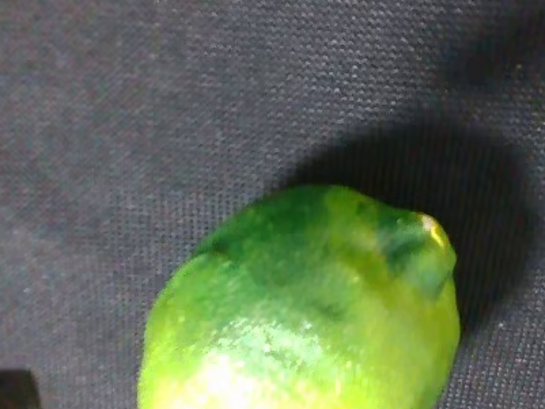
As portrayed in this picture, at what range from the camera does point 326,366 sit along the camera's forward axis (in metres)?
0.158

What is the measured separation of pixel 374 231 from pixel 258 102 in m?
0.049

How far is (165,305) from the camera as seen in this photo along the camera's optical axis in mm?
179

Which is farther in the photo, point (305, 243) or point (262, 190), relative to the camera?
point (262, 190)

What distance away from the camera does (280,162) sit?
0.667 feet

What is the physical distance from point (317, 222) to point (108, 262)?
0.081 m

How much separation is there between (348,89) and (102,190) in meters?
0.070

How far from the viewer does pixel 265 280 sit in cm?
16.2

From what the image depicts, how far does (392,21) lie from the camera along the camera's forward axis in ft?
0.602

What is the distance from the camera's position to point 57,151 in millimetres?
214

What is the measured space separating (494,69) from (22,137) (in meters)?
0.117

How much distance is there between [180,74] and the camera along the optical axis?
0.199 meters

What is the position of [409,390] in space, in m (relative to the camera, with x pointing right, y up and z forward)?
(0.027, -0.037, 0.163)

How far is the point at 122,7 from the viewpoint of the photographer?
19.5 centimetres

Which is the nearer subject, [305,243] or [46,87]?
[305,243]

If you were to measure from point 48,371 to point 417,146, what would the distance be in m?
0.129

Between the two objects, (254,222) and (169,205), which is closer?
(254,222)

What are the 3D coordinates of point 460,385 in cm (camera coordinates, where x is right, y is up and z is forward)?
(5.1, -4.9, 22.2)

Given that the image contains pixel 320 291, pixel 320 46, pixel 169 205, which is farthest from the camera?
pixel 169 205

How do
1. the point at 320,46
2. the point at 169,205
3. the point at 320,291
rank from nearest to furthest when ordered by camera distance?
the point at 320,291 → the point at 320,46 → the point at 169,205

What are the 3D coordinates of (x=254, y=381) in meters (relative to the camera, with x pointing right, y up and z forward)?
(-0.003, -0.034, 0.161)

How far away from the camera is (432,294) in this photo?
0.167 meters
